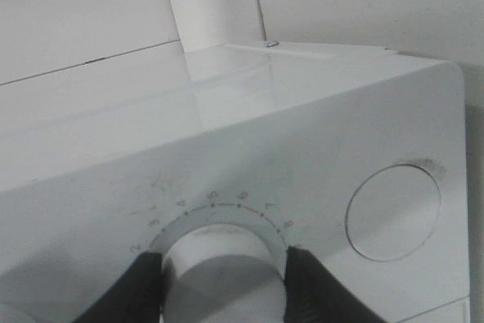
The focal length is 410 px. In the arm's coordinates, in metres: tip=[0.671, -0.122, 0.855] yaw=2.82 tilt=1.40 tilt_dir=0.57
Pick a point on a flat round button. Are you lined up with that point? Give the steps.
Flat round button: pixel (393, 211)
Spot straight below the gripper: (222, 282)
Gap right in the image: about -0.008 m (as if seen from straight overhead; perspective puts the point's pixel right of the landing spot)
Gap up in the image: about -0.010 m (as if seen from straight overhead; perspective puts the point's pixel above the landing spot)
Image right, in the arm's axes = (cos(yaw), sin(yaw)) = (cos(2.82), sin(2.82)) = (-0.949, 0.316)
Image up, in the arm's axes = (-sin(yaw), cos(yaw)) = (-0.316, -0.949)
Move = gap right * image right + gap up * image up = -0.008 * (-0.949, 0.316) + (-0.010) * (-0.316, -0.949) = (0.011, 0.007) m
Target = tip + move = (0.671, -0.122) + (0.011, 0.007) = (0.682, -0.115) m
Distance to move = sqrt(0.011^2 + 0.007^2) = 0.013 m
Lined up (within 0.02 m)? 0.013 < 0.02, so yes
